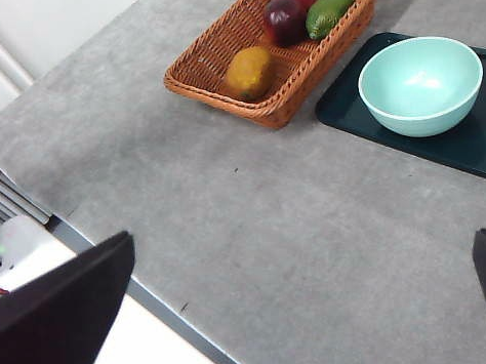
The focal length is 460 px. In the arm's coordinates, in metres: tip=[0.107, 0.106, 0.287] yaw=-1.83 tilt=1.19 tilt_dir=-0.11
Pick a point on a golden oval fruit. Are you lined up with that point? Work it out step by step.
Golden oval fruit: at (249, 71)
Where the gripper would land if lowered straight down: below the image
Offset right in the image ~ -0.135 m
Offset up in the image ~ 0.373 m
Image right, in the arm's axes = (cos(yaw), sin(yaw)) = (cos(-1.83), sin(-1.83)) = (-0.256, -0.967)
Image up, in the arm's axes = (-sin(yaw), cos(yaw)) = (0.967, -0.256)
Move = offset right * image right + offset up * image up = -0.135 * (-0.256, -0.967) + 0.373 * (0.967, -0.256) = (0.395, 0.035) m
Goal = tip + move = (0.107, 0.106) + (0.395, 0.035) = (0.502, 0.141) m
Length of the move = sqrt(0.395**2 + 0.035**2) = 0.397 m
Lined up (within 0.02 m)? 0.397 >= 0.02, so no
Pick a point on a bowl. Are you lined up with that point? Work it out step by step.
Bowl: at (419, 86)
Where the gripper would land if lowered straight down: below the image
Offset right in the image ~ 0.050 m
Offset up in the image ~ 0.331 m
Image right, in the arm's axes = (cos(yaw), sin(yaw)) = (cos(-1.83), sin(-1.83)) = (-0.256, -0.967)
Image up, in the arm's axes = (-sin(yaw), cos(yaw)) = (0.967, -0.256)
Move = offset right * image right + offset up * image up = 0.050 * (-0.256, -0.967) + 0.331 * (0.967, -0.256) = (0.307, -0.133) m
Goal = tip + move = (0.107, 0.106) + (0.307, -0.133) = (0.414, -0.027) m
Length of the move = sqrt(0.307**2 + (-0.133)**2) = 0.335 m
Lined up (within 0.02 m)? 0.335 >= 0.02, so no
